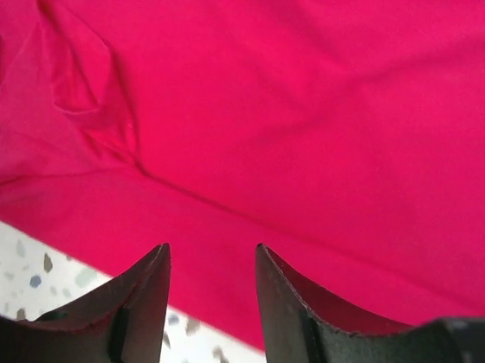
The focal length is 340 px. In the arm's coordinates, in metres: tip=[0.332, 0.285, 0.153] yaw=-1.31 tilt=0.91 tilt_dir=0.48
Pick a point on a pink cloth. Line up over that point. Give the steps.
Pink cloth: pixel (313, 129)
Spot straight below the gripper: (257, 235)
Error right in the picture ≈ 0.045 m
Error up in the picture ≈ 0.082 m
Picture right, in the arm's axes = (cos(yaw), sin(yaw)) = (cos(-1.31), sin(-1.31)) = (0.258, -0.966)
Picture up, in the arm's axes = (-sin(yaw), cos(yaw)) = (0.966, 0.258)
Move = error right * picture right + error up * picture up = 0.045 * (0.258, -0.966) + 0.082 * (0.966, 0.258) = (0.091, -0.022) m
New position = tip + move = (0.332, 0.285) + (0.091, -0.022) = (0.423, 0.263) m
Length of the move = sqrt(0.091^2 + (-0.022)^2) = 0.094 m
Lined up before the move (within 0.02 m)? 0.094 >= 0.02, so no
